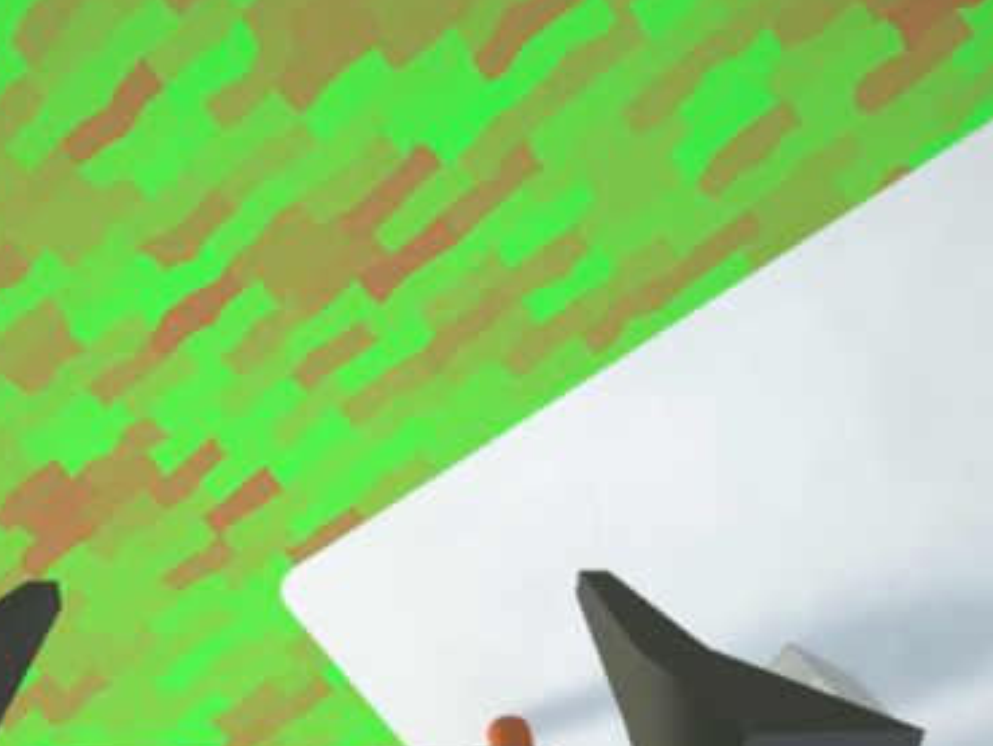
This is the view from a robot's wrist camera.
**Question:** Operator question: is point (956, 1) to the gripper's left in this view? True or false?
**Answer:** False

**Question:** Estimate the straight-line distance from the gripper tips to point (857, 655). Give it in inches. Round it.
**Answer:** That's about 11 inches.

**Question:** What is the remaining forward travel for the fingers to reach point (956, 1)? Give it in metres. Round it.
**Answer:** Around 0.14 metres to go.

